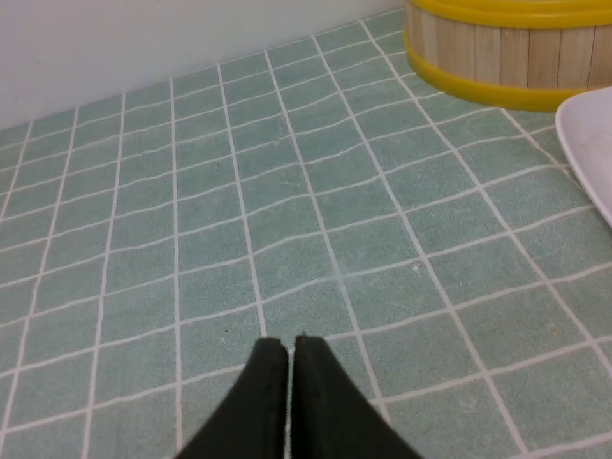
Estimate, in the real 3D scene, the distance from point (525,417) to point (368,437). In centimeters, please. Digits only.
18.9
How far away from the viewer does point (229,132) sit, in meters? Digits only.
0.461
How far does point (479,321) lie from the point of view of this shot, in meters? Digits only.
0.281
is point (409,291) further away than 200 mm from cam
Yes.
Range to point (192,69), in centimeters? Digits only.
55.8
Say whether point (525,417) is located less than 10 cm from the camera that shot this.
No.
